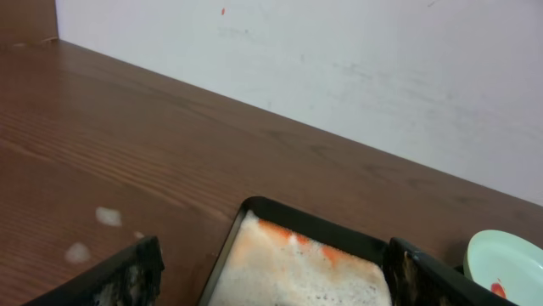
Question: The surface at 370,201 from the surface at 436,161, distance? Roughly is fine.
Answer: approx 29 cm

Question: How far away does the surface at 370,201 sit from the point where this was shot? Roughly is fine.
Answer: I'd estimate 43 cm.

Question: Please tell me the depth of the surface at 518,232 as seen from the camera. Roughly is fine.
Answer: Roughly 48 cm.

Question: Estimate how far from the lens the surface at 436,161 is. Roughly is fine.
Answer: Estimated at 62 cm.

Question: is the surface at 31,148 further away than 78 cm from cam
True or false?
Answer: false

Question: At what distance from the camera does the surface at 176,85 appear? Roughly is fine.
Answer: The camera is 58 cm from the surface at 176,85.

